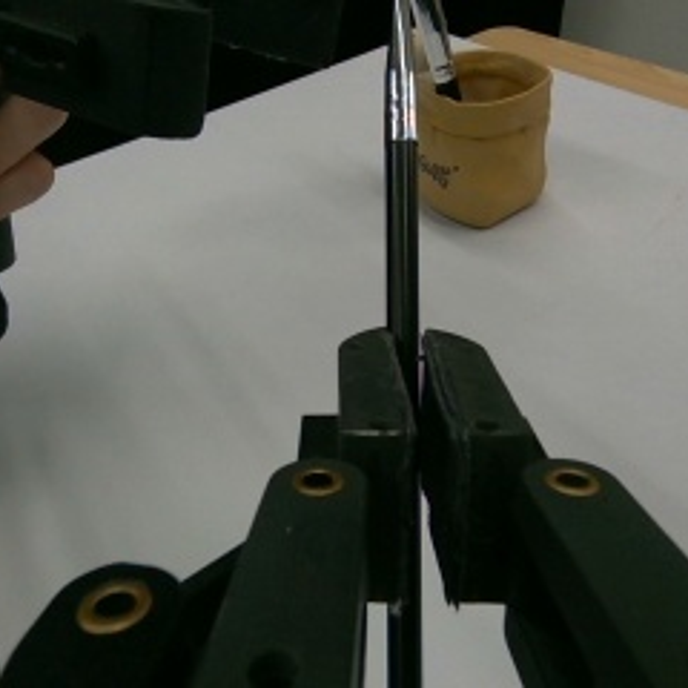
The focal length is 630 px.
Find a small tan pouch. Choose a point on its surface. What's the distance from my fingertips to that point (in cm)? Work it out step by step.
Where the fingertips would meet: at (400, 380), depth ≈ 11.2 cm
Small tan pouch: at (480, 130), depth ≈ 32.9 cm
Ahead = object depth - fingertip depth = 32.9 - 11.2 = 21.7 cm
Right of the fingertips ≈ 5.9 cm
Down from the fingertips ≈ -11.9 cm
Distance = sqrt(ahead^2 + right^2 + down^2) = sqrt(21.7^2 + 5.9^2 + (-11.9)^2) = 25.4 cm
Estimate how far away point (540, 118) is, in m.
0.33
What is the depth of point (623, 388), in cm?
27.1
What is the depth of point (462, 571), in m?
0.08
